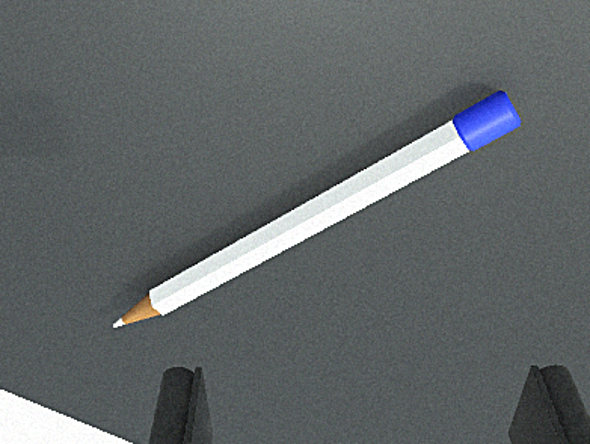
**Judging from the image, how far is the pencil at (335,204) from the spot at (153,121) in inches? Number only.**
2.2

**How far off is the pencil at (335,204) from whoever took this picture in inches? Number only.**
6.9

**Please report the distance between the lens and the spot at (316,126). Answer in inches. Number only.**
6.7

**what is distance of the spot at (364,160) to the camera
Answer in inches. Number only.**
7.0

**how far away is the spot at (153,121) from the camera in this shot
Answer in inches. Number only.**
6.7

**Tell me how far into the scene the spot at (49,414) sits, measured from the camera. Answer in inches. Number only.**
10.2

**So how far away from us is the spot at (384,38) in this picture in inches? Number only.**
6.1

